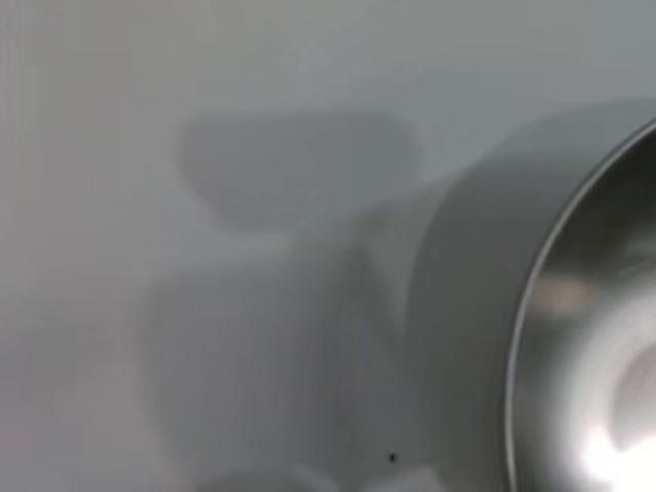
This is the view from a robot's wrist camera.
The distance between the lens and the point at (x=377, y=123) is 11 inches.
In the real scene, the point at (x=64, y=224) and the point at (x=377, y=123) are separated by 6 inches, point to point.
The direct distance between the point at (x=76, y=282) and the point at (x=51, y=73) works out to 4 inches.
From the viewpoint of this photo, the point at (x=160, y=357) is 10 inches away.
